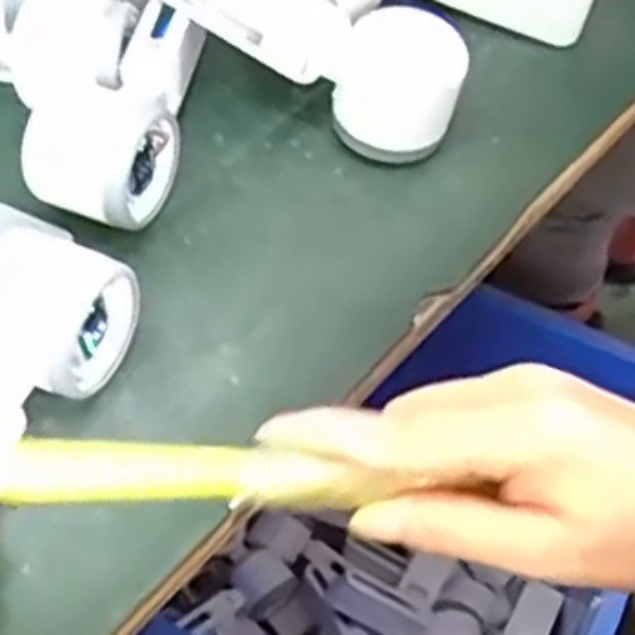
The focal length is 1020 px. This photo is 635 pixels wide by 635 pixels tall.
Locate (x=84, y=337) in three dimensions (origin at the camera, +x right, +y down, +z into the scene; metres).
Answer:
(-0.095, 0.008, 0.412)

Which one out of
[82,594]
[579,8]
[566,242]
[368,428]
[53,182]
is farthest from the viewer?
[566,242]

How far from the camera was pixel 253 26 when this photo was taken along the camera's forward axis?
1.663 feet

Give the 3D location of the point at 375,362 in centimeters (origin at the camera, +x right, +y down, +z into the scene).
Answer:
(2.5, 1.9, 43.9)

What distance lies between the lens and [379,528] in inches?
12.48

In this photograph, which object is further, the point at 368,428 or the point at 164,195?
the point at 164,195

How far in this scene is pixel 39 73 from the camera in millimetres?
499

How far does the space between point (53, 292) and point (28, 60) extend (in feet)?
0.500

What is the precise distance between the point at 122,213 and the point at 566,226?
0.593 meters

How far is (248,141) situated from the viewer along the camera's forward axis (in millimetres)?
526

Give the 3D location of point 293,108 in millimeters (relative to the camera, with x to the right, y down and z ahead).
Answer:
(-13, -111, 540)

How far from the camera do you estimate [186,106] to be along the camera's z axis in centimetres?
52.4

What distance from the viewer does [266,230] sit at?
0.491 metres

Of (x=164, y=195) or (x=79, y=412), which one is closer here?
(x=79, y=412)

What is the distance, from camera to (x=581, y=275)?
102.7 cm

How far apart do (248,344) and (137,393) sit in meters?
0.054

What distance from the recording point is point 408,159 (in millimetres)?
509

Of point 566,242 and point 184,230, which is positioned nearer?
point 184,230

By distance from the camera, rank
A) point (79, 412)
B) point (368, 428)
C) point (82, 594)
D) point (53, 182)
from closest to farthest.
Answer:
1. point (368, 428)
2. point (82, 594)
3. point (79, 412)
4. point (53, 182)

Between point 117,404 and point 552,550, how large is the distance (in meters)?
0.198

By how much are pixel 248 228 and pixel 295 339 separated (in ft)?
0.226

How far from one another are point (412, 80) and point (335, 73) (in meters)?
0.038

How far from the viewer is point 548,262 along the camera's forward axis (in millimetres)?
1004
